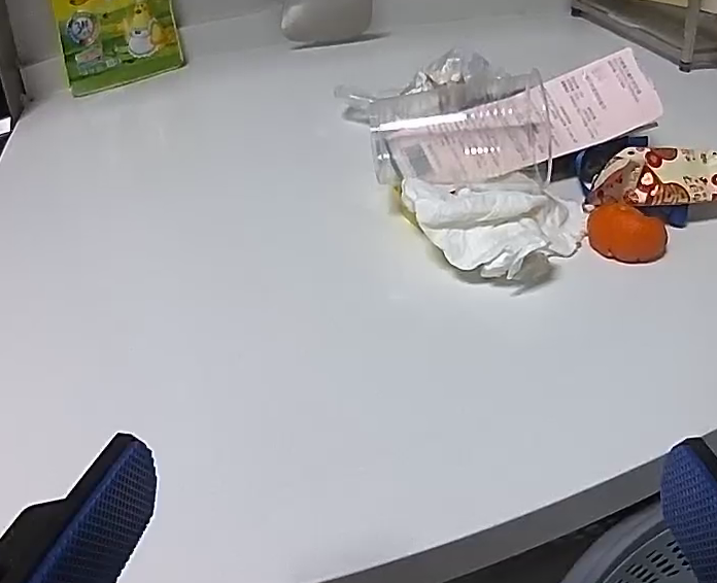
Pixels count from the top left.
Tell me: the spot at pixel [593, 235] or the spot at pixel [690, 363], which is nearer the camera?
the spot at pixel [690, 363]
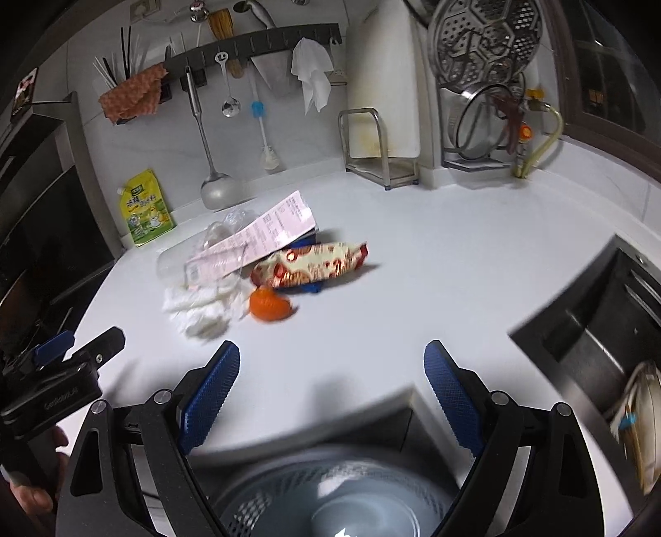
Tell me: the spot at pixel [297, 91] or the spot at pixel [378, 328], which is nearer the camera?
the spot at pixel [378, 328]
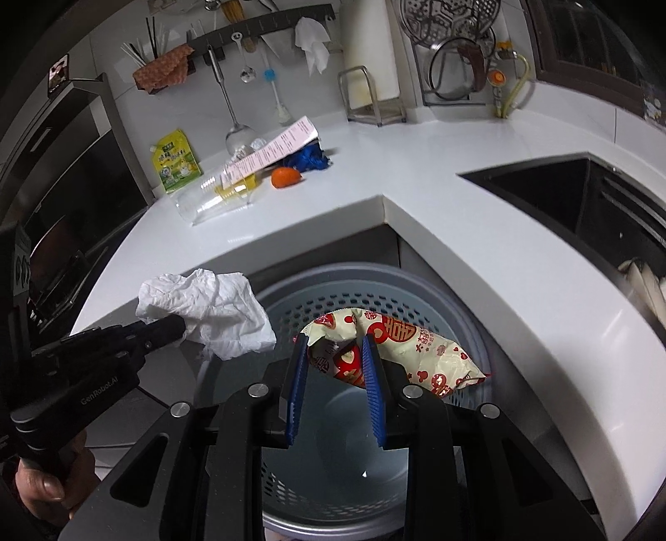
Tell me: the spot at pixel [484, 431] or the spot at pixel [148, 262], which is nearer the camera?
the spot at pixel [484, 431]
